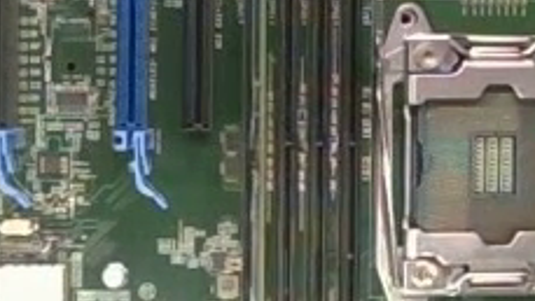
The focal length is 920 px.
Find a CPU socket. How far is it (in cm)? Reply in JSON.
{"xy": [496, 187], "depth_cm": 29.9}
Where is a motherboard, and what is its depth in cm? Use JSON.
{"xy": [225, 54], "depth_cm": 29.5}
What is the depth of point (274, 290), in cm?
29.3
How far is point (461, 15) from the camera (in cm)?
30.1
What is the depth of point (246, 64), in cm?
29.5
